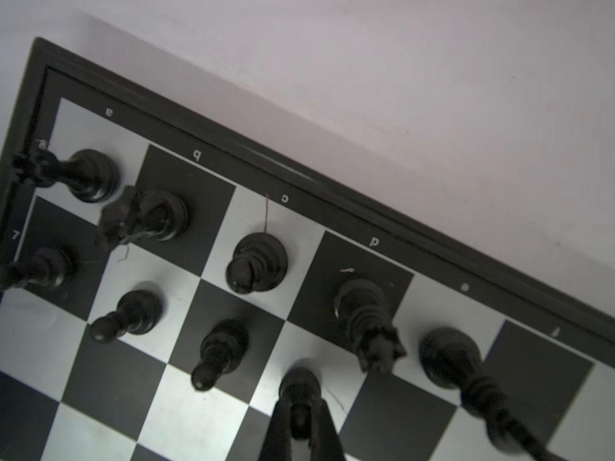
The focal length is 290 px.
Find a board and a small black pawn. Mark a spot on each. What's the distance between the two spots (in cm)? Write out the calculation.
Board: pixel (82, 434), depth: about 12.3 cm
Small black pawn: pixel (135, 318), depth: about 10.5 cm
Difference across the image: about 5.9 cm
Depth difference = 12.3 - 10.5 = 1.8 cm
Total distance = sqrt(difference across the image^2 + depth difference^2) = sqrt(5.9^2 + 1.8^2) = 6.2 cm
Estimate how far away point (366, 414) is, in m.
0.112
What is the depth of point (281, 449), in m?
0.071
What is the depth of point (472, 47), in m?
0.116
